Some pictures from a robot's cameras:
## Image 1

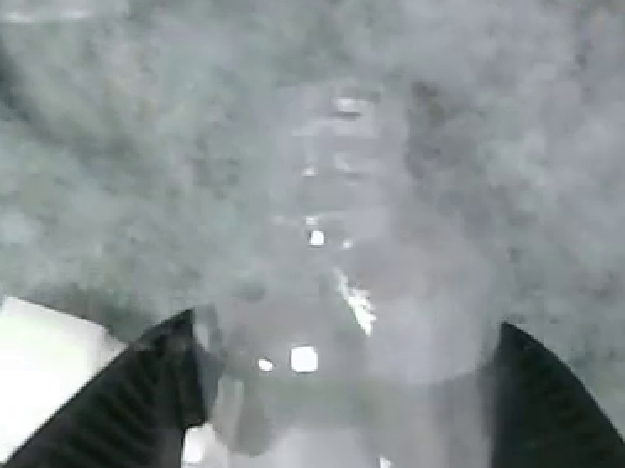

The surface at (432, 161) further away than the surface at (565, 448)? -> Yes
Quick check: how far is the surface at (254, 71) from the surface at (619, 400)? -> ~8.9 centimeters
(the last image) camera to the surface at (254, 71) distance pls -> ~11.4 centimeters
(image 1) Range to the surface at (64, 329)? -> ~11.8 centimeters
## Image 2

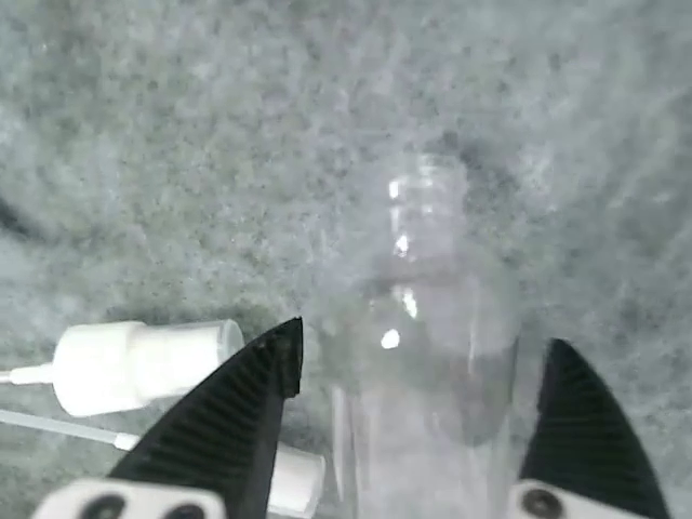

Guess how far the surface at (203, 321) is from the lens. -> ~13.6 centimeters
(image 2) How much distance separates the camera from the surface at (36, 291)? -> ~13.2 centimeters
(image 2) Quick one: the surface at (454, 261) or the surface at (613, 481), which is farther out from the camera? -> The surface at (454, 261)
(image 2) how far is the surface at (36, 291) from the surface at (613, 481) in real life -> ~14.1 centimeters
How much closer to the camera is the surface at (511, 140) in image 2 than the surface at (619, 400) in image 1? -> 2.5 centimeters
